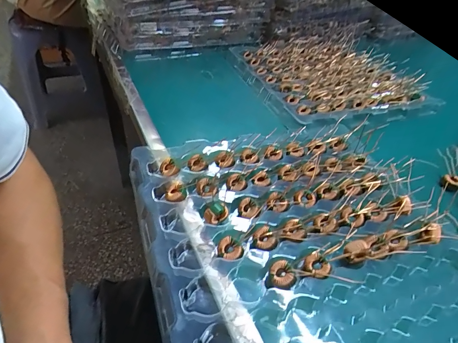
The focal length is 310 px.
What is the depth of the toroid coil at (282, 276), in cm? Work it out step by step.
Edges: (282, 259), (282, 289)
Physical size ≈ 2.4 cm
Size in the image = 289 - 259 = 30 px
Depth = focal length · physical size / size in the image = 310 · 2.4 / 30 = 24.8 cm
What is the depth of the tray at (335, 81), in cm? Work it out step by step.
Edges: (228, 55), (442, 104)
Physical size ≈ 41.9 cm
Size in the image = √((442 - 228)² + (104 - 55)²) = 220 px
Depth = focal length · physical size / size in the image = 310 · 41.9 / 220 = 59.0 cm
